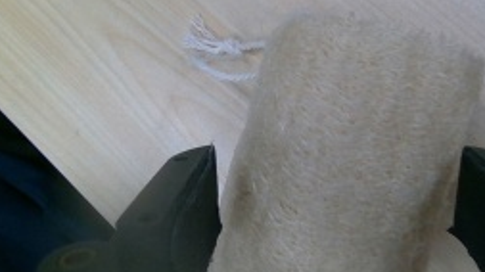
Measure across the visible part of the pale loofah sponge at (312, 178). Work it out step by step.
Actual span ~ 4.3 cm
Edge pixels: (234, 159), (442, 211)
Apparent span = sqrt((442 - 234)**2 + (211 - 159)**2) = 214 px
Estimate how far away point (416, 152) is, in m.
0.09
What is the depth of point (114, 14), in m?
0.18
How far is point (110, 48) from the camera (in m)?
0.18
